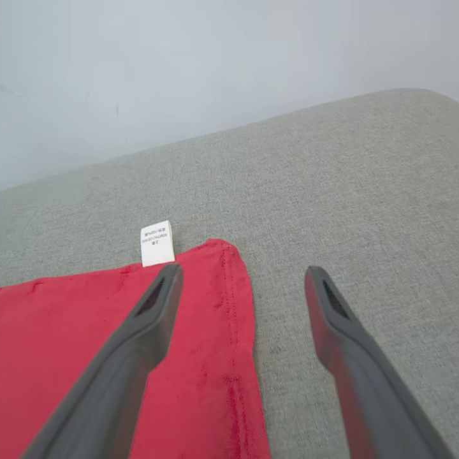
from the camera's view, the label is, relative to the garment at (30,330), on the right.
The way the label must go, vertically in the frame, to land at the garment at (30,330) is down.
